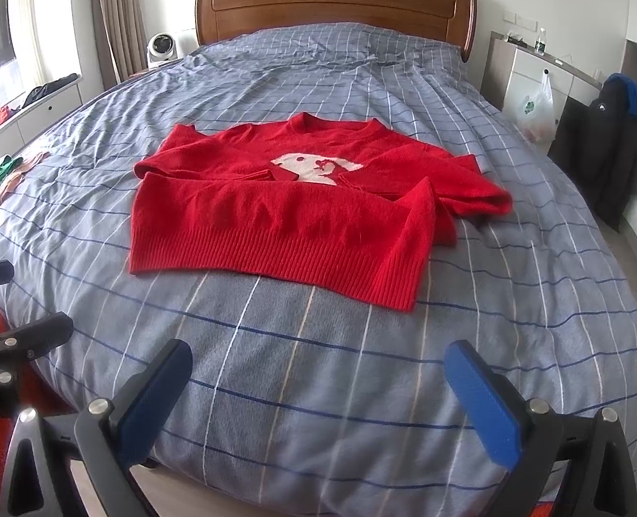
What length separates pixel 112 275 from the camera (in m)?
0.26

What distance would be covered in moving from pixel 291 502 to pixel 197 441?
0.262ft

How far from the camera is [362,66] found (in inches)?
42.79

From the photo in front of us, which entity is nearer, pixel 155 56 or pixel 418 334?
pixel 418 334

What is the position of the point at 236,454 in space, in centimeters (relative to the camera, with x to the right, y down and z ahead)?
(-5.6, 13.5, 16.7)

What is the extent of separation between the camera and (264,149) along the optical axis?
42.1cm

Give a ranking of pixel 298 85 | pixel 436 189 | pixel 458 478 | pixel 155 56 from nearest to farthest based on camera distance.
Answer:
pixel 458 478 → pixel 436 189 → pixel 298 85 → pixel 155 56

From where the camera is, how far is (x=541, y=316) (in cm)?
21.4

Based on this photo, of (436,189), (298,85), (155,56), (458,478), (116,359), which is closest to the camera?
(458,478)

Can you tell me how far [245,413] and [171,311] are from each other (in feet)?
0.35

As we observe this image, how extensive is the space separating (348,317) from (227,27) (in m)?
2.14

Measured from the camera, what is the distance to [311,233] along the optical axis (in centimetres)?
27.2

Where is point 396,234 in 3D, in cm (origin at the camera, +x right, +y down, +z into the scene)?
(7.2, -2.2, 26.8)

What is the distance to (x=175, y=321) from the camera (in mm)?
223

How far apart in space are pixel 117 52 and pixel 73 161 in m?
2.01

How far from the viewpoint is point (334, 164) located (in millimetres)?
386

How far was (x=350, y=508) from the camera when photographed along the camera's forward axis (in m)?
0.15

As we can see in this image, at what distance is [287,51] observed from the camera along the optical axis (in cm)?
126.8

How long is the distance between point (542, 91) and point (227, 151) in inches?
65.61

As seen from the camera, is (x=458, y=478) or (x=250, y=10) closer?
(x=458, y=478)

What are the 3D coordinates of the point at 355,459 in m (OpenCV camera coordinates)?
(0.024, 0.131, 0.161)

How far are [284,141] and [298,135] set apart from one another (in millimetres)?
31

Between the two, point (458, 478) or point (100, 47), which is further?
point (100, 47)
